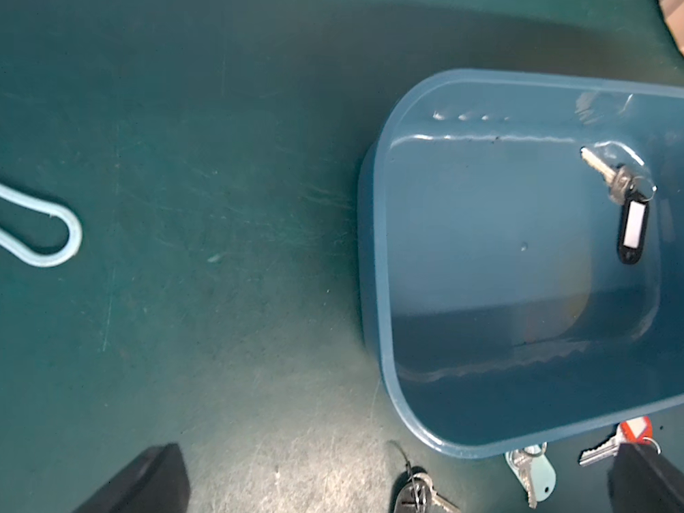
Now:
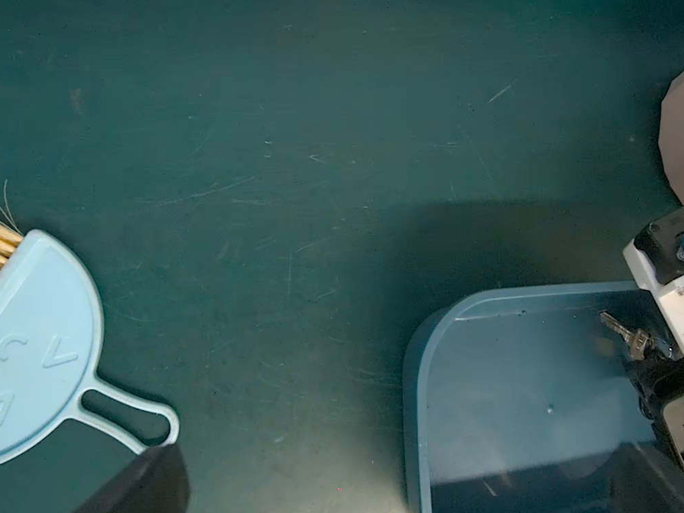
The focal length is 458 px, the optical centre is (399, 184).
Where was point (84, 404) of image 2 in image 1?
out of view
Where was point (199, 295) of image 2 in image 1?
[103, 76]
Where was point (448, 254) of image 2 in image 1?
[418, 64]
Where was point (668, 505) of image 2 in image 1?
on the gripper
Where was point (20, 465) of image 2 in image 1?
out of view
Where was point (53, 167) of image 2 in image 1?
out of view
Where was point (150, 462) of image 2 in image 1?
on the gripper
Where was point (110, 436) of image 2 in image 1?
out of view
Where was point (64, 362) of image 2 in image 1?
out of view
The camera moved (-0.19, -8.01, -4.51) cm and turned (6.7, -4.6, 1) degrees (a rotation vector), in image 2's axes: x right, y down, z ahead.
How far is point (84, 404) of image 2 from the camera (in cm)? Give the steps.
Match in image 1: out of view, so can't triangulate
Depth by eye ≈ 24.7 cm
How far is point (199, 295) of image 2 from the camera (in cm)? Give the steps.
Match in image 1: (103, 76)
Lens distortion: small, but non-square pixels can throw off triangulation
Depth by eye ≈ 27.2 cm
